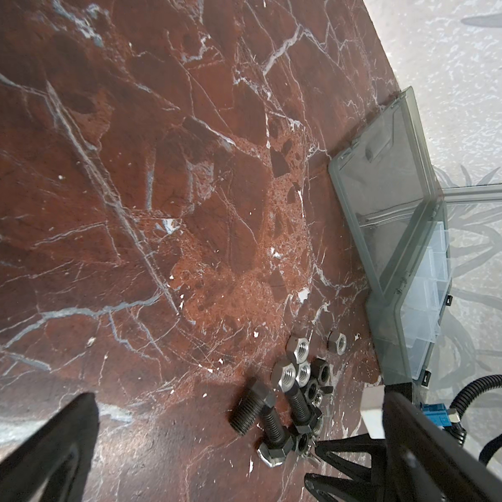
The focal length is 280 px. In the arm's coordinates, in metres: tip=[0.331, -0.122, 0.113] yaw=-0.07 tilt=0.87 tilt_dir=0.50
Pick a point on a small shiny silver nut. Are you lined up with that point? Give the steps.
Small shiny silver nut: at (298, 344)
Where the gripper would land if lowered straight down: (113, 336)
Gap right in the image ≈ 0.183 m
Gap up in the image ≈ -0.048 m
Image right, in the arm's axes = (cos(yaw), sin(yaw)) = (cos(-0.07), sin(-0.07)) = (0.998, -0.070)
Image up, in the arm's axes = (-sin(yaw), cos(yaw)) = (0.070, 0.998)
Move = gap right × image right + gap up × image up = 0.183 × (0.998, -0.070) + (-0.048) × (0.070, 0.998) = (0.179, -0.061) m
Target = tip + move = (0.331, -0.122) + (0.179, -0.061) = (0.510, -0.183) m
Distance to move = √(0.179² + (-0.061)²) = 0.189 m
Lined up (within 0.02 m)? 0.189 ≥ 0.02, so no
